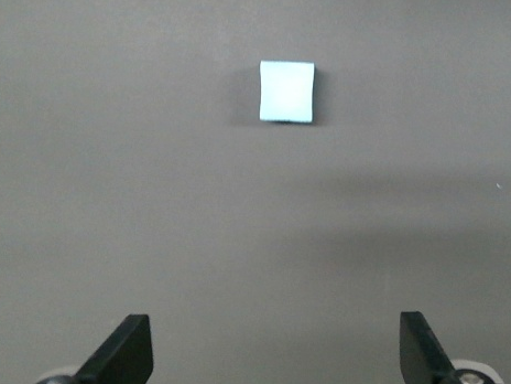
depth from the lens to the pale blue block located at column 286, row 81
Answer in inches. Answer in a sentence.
By my estimate, the pale blue block located at column 286, row 81 is 18.1 in from the camera.
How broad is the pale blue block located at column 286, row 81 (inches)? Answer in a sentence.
The real-world width of the pale blue block located at column 286, row 81 is close to 2.2 in.
